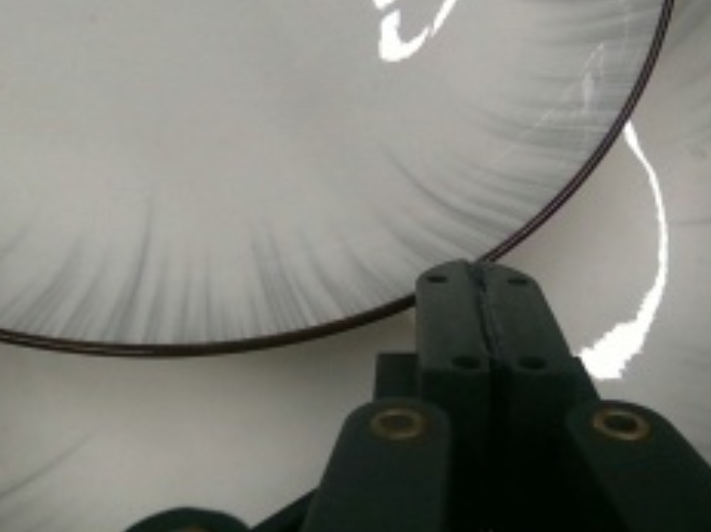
Taking depth into account, what's the distance between the spot at column 413, row 493 and the spot at column 540, row 401?
roughly 2cm
Depth-wise, the spot at column 537, row 262 or the spot at column 540, row 401: which comes first?
It's the spot at column 540, row 401.
Compute the depth of the spot at column 180, row 364 in camera coordinates.
Estimated at 13cm.
